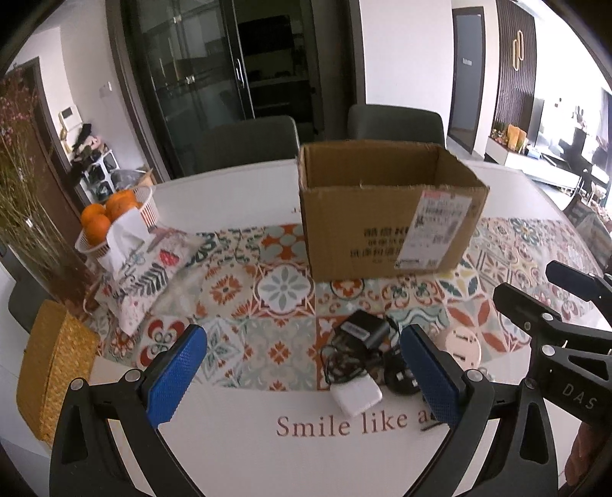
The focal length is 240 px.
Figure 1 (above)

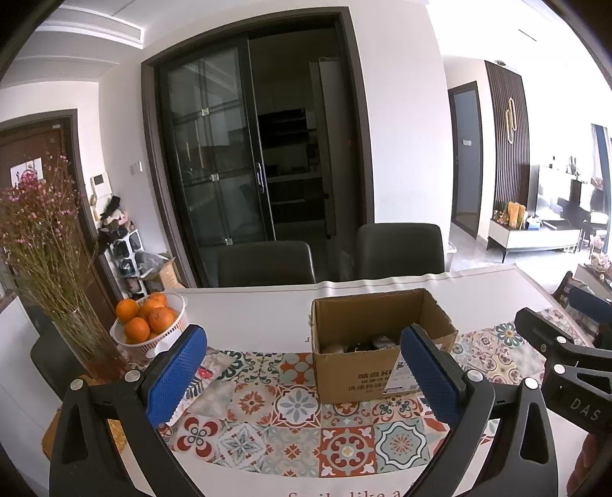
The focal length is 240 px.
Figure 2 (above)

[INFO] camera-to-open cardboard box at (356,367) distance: 13.0 inches
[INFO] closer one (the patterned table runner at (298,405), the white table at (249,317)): the patterned table runner
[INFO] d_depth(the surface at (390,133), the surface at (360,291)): 21.1 inches
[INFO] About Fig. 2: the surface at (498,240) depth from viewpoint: 79.4 inches
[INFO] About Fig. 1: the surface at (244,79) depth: 43.9 inches
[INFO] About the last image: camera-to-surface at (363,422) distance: 13.4 inches
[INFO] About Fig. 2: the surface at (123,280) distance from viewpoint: 64.2 inches
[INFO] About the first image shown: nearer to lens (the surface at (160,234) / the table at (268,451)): the table at (268,451)
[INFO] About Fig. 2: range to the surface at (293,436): 13.0 inches
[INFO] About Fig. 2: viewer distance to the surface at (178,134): 55.5 inches
